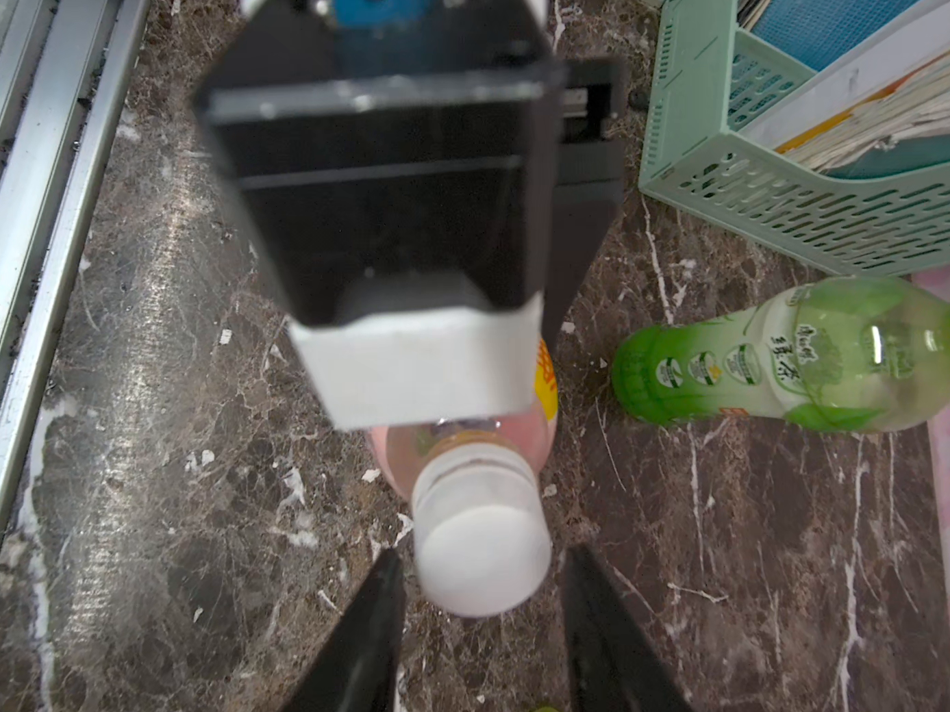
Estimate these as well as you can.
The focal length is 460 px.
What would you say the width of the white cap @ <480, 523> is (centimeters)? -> 2.7
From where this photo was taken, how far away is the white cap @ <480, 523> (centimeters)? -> 9.2
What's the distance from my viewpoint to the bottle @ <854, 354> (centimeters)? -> 19.0
